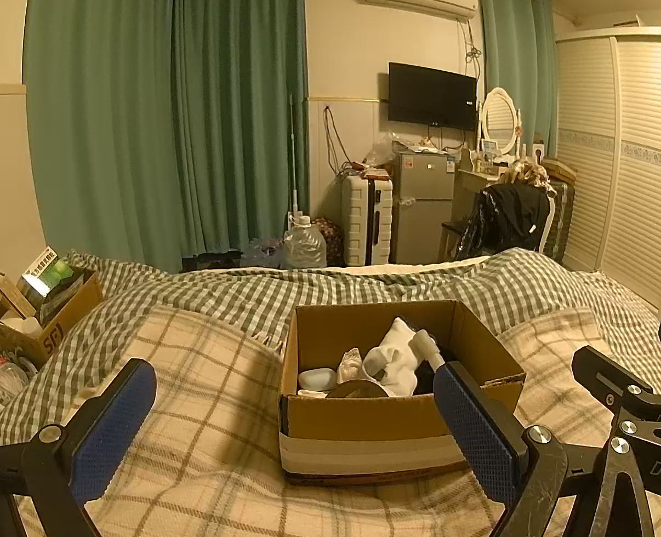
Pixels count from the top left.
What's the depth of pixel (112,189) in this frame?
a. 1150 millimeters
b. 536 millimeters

a

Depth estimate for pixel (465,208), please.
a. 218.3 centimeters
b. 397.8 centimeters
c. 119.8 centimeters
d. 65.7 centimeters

a

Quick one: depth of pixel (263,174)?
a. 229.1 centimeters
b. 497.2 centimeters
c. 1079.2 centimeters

a

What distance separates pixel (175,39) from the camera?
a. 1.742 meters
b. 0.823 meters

a

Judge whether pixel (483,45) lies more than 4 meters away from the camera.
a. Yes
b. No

b

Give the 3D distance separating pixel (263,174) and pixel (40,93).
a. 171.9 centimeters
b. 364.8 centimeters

a

